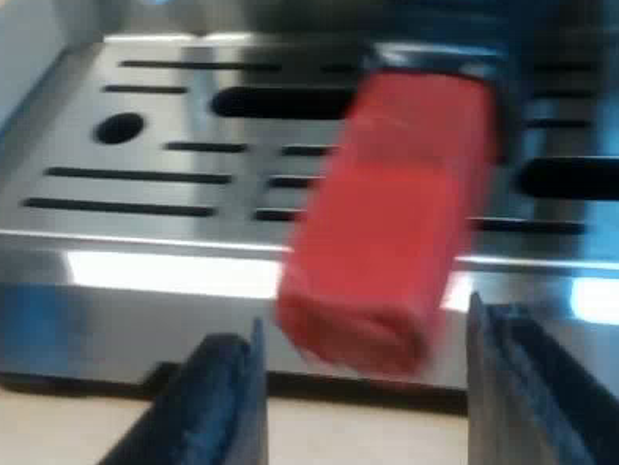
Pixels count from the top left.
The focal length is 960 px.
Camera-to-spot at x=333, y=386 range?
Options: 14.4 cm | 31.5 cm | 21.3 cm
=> 31.5 cm
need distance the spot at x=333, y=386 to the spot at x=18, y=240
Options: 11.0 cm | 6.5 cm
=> 11.0 cm
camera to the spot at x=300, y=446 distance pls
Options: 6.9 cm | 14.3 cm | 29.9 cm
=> 29.9 cm
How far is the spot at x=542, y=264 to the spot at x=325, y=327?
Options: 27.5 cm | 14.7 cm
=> 14.7 cm
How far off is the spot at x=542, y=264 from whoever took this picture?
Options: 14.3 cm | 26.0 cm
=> 26.0 cm
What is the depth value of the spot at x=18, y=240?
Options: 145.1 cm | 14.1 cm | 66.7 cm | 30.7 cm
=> 30.7 cm
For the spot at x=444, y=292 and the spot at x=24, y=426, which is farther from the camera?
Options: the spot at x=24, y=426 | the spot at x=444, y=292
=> the spot at x=24, y=426
